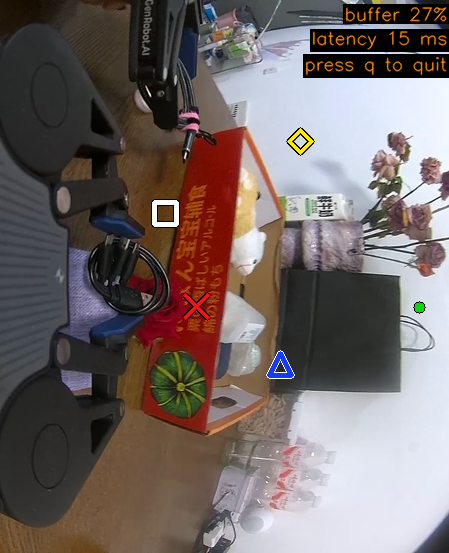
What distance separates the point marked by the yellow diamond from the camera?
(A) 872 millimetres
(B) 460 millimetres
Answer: A
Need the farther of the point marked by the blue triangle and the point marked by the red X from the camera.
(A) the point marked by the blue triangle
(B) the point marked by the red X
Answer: A
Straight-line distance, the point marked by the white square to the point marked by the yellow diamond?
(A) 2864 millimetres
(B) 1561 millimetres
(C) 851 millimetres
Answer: C
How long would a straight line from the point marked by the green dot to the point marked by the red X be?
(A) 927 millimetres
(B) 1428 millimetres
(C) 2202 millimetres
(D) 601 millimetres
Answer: D
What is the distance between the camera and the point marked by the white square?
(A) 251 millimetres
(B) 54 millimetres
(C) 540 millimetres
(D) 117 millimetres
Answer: A
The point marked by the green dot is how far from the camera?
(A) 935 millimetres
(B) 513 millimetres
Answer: B
